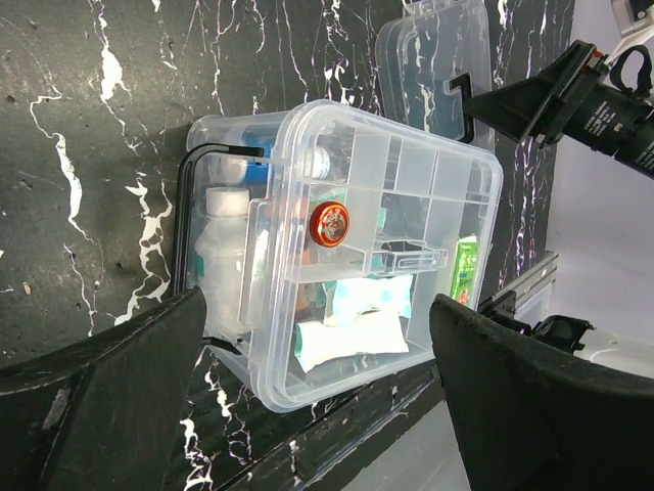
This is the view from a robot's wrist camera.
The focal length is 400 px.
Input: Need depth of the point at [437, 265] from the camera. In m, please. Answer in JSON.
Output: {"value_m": 0.288}
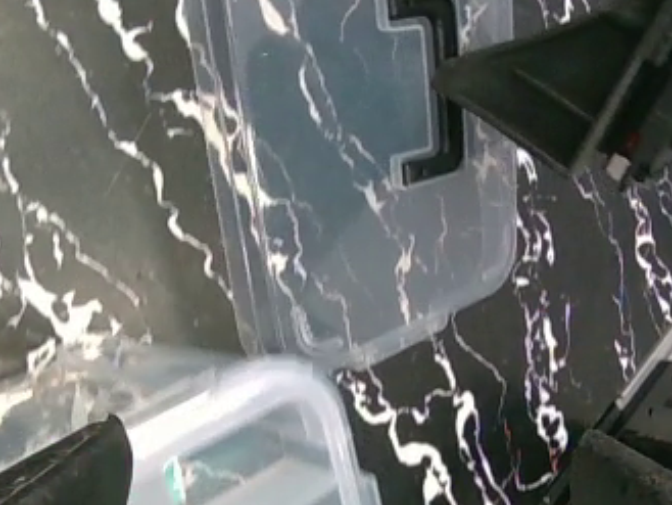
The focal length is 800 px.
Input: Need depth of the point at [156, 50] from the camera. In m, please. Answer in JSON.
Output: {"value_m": 0.328}
